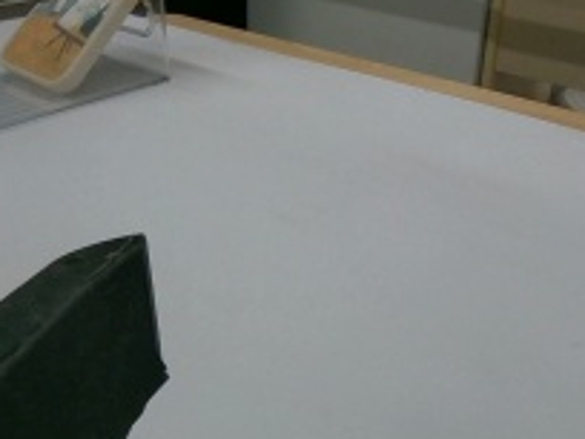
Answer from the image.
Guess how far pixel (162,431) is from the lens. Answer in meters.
Its depth is about 0.204 m.
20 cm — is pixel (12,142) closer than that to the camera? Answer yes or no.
no
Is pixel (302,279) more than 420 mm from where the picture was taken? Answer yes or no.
no
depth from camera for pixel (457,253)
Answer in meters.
Looks like 0.284 m.
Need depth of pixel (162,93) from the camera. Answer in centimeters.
Close to 47.5 cm.
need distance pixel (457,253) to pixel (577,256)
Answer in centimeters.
Around 5.7 cm, point to point.
